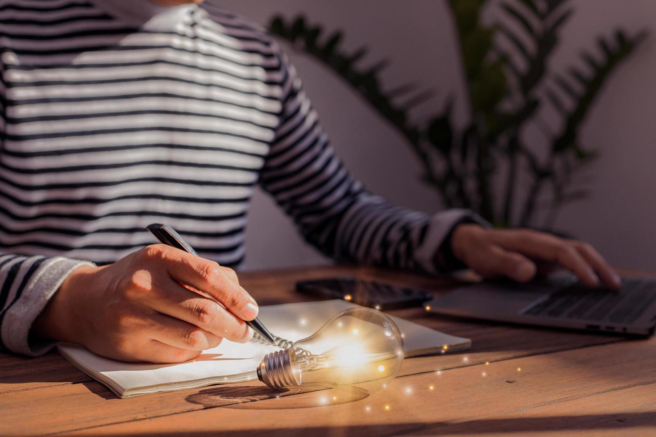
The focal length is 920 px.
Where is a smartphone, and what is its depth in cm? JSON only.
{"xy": [365, 292], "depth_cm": 85.1}
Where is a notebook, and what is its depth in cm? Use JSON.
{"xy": [241, 355], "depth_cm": 64.4}
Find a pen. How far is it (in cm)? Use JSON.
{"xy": [182, 245], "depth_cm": 64.8}
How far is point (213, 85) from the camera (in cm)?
109.1
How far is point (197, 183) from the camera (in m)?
1.066
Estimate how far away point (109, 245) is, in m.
0.995
